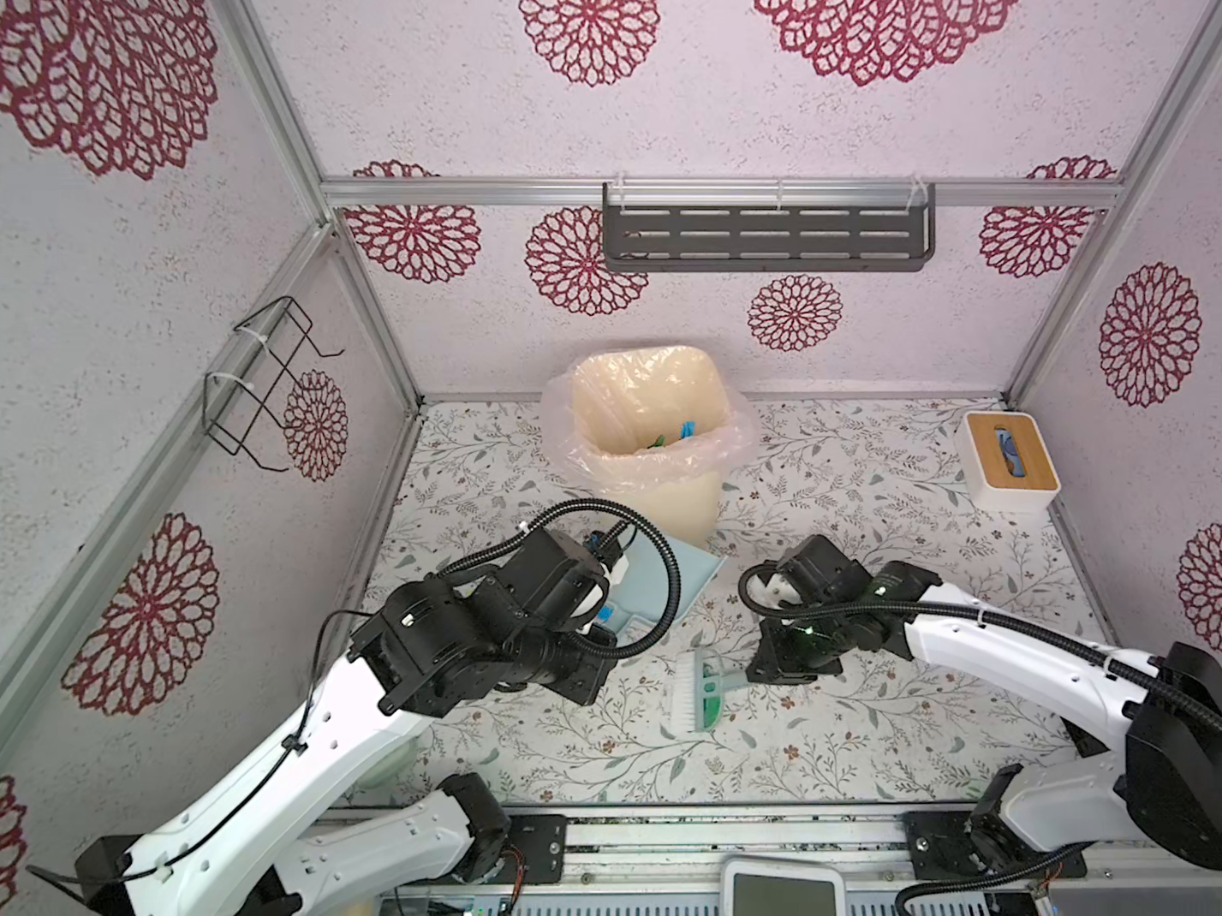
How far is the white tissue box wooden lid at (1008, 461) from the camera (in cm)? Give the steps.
Edges: (963, 461), (1054, 461)
Actual span ≈ 15.2 cm
Span in pixels = 1054 − 963 = 91 px
Focal length ≈ 640 px
Depth = focal length × actual span / span in pixels = 640 × 15.2 / 91 = 106.9 cm
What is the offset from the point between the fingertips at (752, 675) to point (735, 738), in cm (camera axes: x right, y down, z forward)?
-1.8, 9.8, 4.2
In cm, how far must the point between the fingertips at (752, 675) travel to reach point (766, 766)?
13.0
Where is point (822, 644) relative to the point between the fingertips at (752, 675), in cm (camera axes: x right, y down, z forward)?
6.4, -7.2, -11.3
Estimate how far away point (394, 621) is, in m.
0.43
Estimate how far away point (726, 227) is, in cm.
94.9
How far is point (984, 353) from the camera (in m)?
1.21
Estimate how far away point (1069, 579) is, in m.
1.00
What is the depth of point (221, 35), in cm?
75.8
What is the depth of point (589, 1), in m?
0.77
